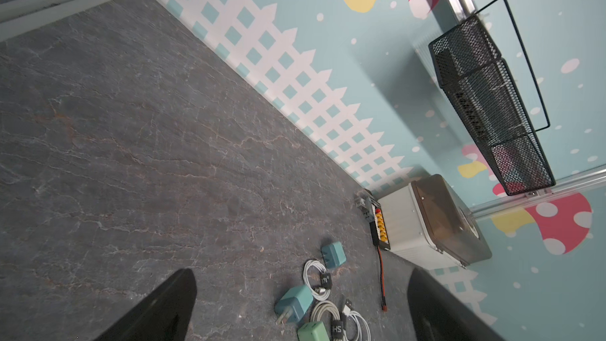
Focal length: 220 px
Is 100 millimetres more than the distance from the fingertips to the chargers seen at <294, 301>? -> No
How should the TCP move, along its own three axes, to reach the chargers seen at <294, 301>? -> 5 millimetres left, 229 millimetres down, 133 millimetres forward
